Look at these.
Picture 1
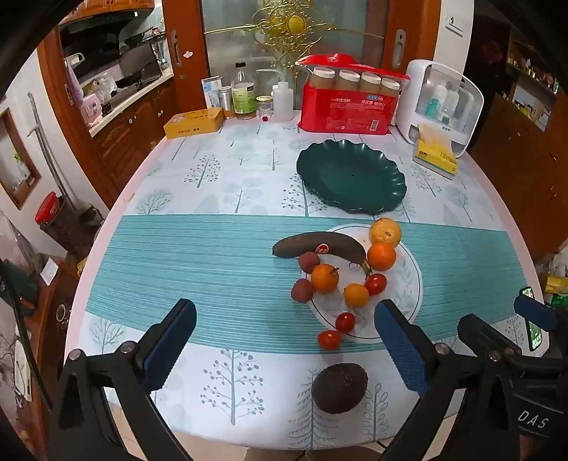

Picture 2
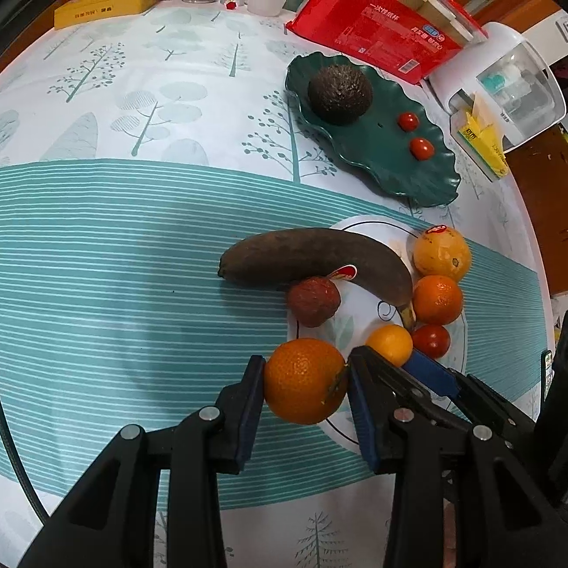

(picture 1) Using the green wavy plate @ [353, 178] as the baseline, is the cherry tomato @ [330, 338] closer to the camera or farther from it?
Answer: Closer.
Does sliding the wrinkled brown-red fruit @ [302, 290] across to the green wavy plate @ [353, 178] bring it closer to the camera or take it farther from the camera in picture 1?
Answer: Farther.
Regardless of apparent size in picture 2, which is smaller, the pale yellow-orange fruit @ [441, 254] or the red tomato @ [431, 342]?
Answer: The red tomato.
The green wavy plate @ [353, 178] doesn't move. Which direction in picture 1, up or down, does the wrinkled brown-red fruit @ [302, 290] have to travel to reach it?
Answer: Up.
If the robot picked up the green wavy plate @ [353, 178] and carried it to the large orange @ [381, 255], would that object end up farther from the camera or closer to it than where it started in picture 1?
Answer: Closer.
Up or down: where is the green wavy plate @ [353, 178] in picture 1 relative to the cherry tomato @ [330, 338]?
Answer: Up.
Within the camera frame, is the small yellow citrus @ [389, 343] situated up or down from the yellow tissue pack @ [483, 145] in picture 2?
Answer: Down.
